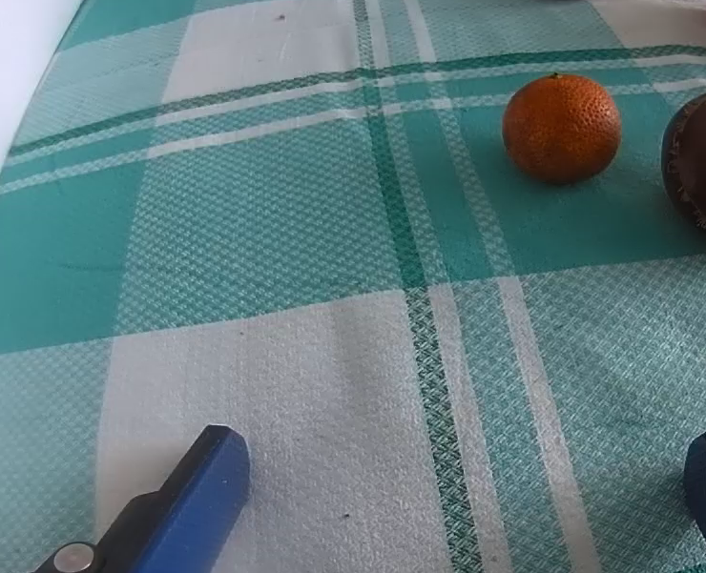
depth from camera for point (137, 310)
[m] 0.15 meters.
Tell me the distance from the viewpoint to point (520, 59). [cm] 19 centimeters.
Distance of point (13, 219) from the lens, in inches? 7 inches.
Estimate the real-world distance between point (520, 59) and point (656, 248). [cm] 9 centimeters.
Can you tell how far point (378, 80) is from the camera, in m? 0.19 meters.
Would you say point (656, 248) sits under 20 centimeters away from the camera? Yes.
